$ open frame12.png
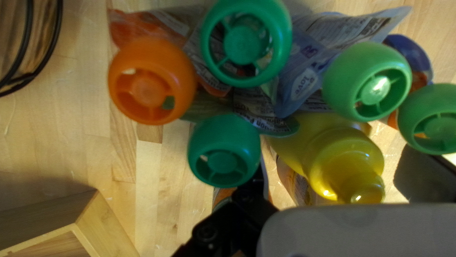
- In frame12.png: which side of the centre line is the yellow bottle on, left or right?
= right
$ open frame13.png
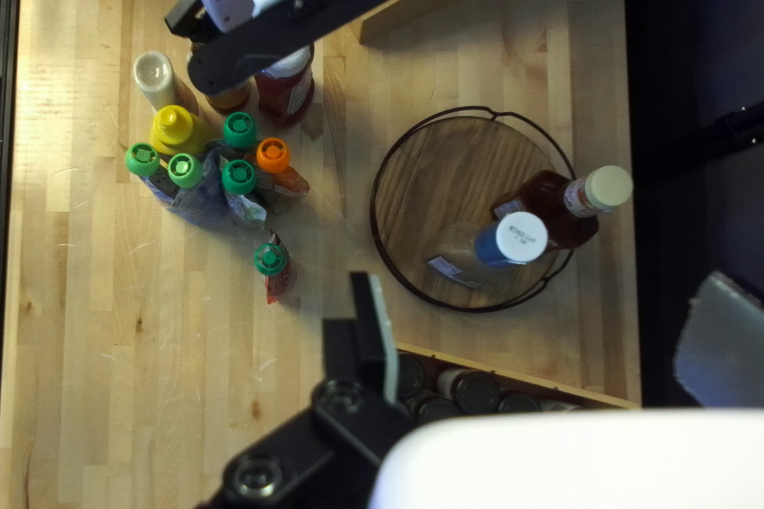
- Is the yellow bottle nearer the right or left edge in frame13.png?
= left
